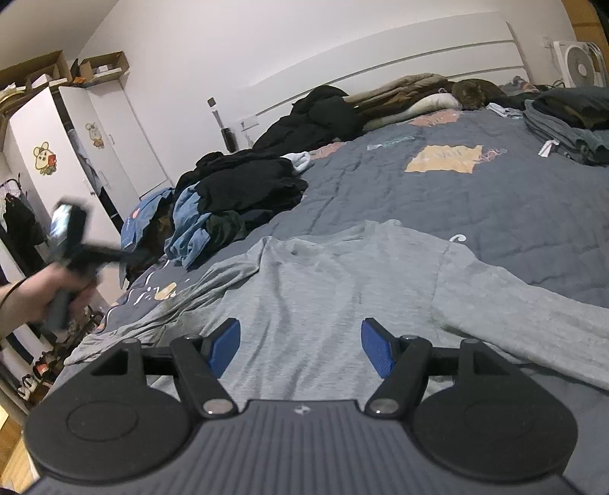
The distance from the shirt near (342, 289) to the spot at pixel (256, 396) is 16cm.
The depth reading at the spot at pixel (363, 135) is 111cm.
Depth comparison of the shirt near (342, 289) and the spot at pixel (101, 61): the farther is the spot at pixel (101, 61).
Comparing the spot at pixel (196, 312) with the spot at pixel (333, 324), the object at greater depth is the spot at pixel (196, 312).
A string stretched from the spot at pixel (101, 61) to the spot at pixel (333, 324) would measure 263cm.
